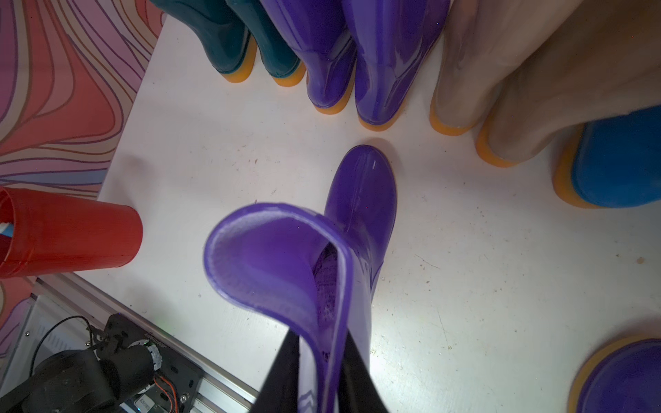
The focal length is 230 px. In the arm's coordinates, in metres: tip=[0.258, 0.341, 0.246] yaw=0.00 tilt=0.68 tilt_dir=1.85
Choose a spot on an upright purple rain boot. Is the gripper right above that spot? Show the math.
Upright purple rain boot: at (361, 189)
Going straight down, the gripper lands at: (357, 278)
Gap right in the image ≈ 0.010 m
Gap up in the image ≈ 0.106 m
Image right, in the arm's axes = (cos(yaw), sin(yaw)) = (cos(0.00), sin(0.00)) = (1.000, 0.000)
Image up, in the arm's axes = (-sin(yaw), cos(yaw)) = (0.000, 1.000)
Move = gap right × image right + gap up × image up = 0.010 × (1.000, 0.000) + 0.106 × (0.000, 1.000) = (0.010, 0.106) m
Target = tip + move = (0.258, 0.341) + (0.010, 0.106) = (0.268, 0.447) m
Length of the move = √(0.010² + 0.106²) = 0.106 m
Lined up (within 0.02 m)? 0.106 ≥ 0.02, so no
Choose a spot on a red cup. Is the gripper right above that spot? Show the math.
Red cup: at (71, 232)
Going straight down, the gripper lands at: (357, 278)
Gap right in the image ≈ -0.379 m
Gap up in the image ≈ 0.055 m
Image right, in the arm's axes = (cos(yaw), sin(yaw)) = (cos(0.00), sin(0.00)) = (1.000, 0.000)
Image up, in the arm's axes = (-sin(yaw), cos(yaw)) = (0.000, 1.000)
Move = gap right × image right + gap up × image up = -0.379 × (1.000, 0.000) + 0.055 × (0.000, 1.000) = (-0.379, 0.055) m
Target = tip + move = (0.258, 0.341) + (-0.379, 0.055) = (-0.121, 0.396) m
Length of the move = √((-0.379)² + 0.055²) = 0.383 m
Lined up (within 0.02 m)? 0.383 ≥ 0.02, so no
